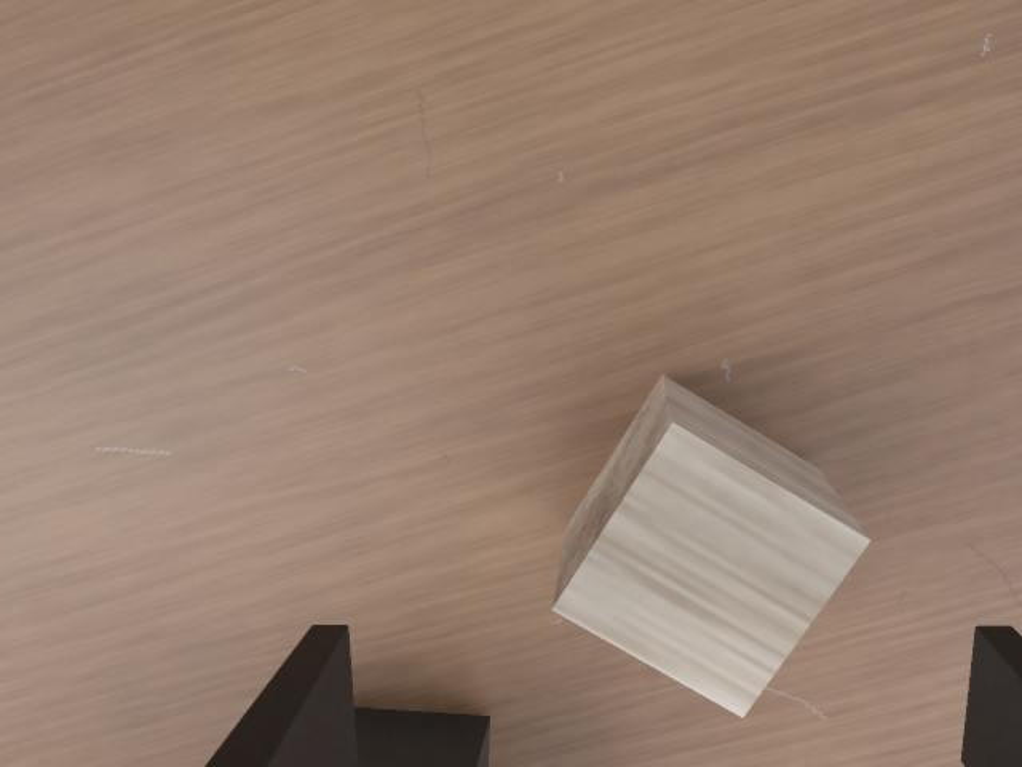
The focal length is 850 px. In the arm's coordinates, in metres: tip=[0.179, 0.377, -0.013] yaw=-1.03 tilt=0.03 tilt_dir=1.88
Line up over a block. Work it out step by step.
Block: at (705, 548)
Spot straight below the gripper: (656, 636)
Error right in the picture ≈ 0.008 m
Error up in the picture ≈ 0.016 m
Picture right, in the arm's axes = (cos(yaw), sin(yaw)) = (cos(-1.03), sin(-1.03)) = (0.515, -0.857)
Picture up, in the arm's axes = (-sin(yaw), cos(yaw)) = (0.857, 0.515)
Move = error right * picture right + error up * picture up = 0.008 * (0.515, -0.857) + 0.016 * (0.857, 0.515) = (0.018, 0.001) m
Goal = tip + move = (0.179, 0.377) + (0.018, 0.001) = (0.197, 0.378) m
Length of the move = sqrt(0.018^2 + 0.001^2) = 0.018 m
Lined up before the move (within 0.02 m)? 0.018 < 0.02, so yes
